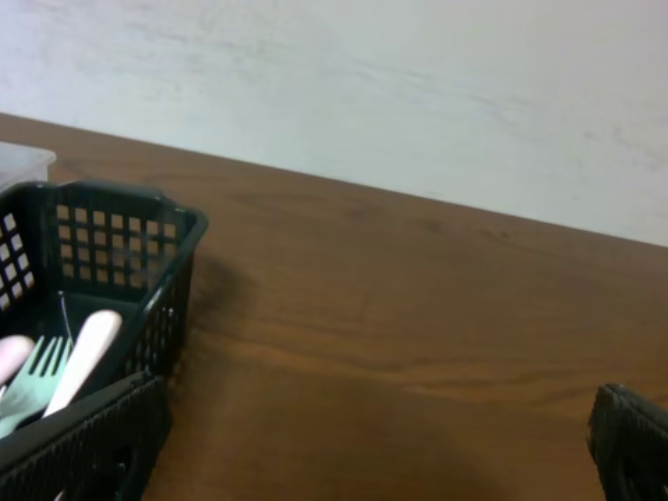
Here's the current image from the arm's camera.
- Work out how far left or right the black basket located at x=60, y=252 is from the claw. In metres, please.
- Should be 0.229 m left.
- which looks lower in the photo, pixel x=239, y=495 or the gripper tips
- Pixel x=239, y=495 is lower in the photo.
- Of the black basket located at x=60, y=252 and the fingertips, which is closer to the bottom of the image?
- The fingertips are closer to the bottom edge than the black basket located at x=60, y=252.
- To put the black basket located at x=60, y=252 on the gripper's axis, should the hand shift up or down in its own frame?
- Move down.
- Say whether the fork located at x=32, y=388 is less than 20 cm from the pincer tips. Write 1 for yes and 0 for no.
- 0
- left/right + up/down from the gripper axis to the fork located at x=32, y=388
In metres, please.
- Shift 0.201 m left and 0.111 m down.
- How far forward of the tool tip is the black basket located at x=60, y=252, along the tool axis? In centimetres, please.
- Roughly 21.9 cm.
